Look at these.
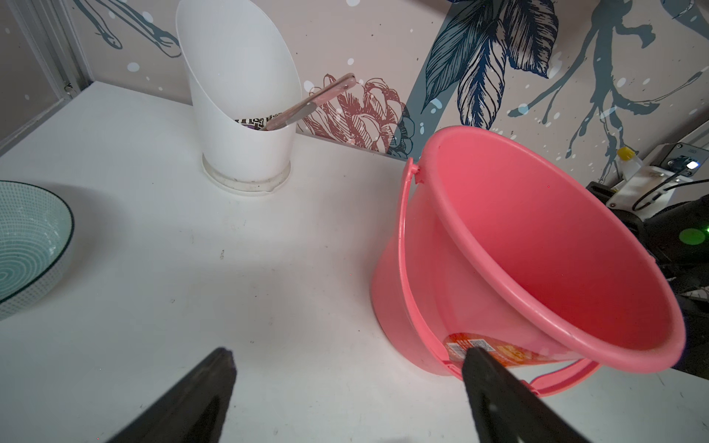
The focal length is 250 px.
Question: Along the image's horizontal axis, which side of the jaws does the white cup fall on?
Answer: left

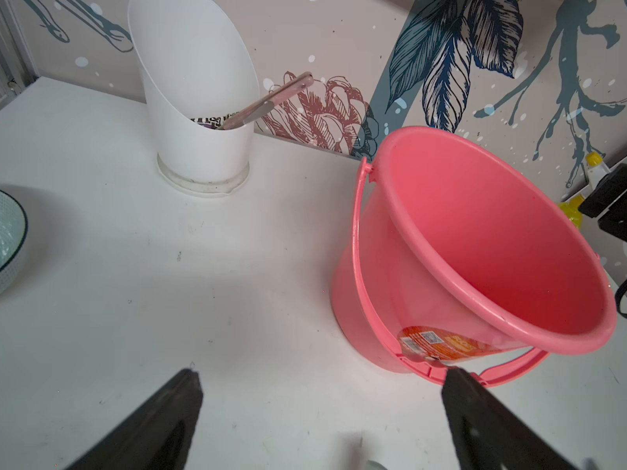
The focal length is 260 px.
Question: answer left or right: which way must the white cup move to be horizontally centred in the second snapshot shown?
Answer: right

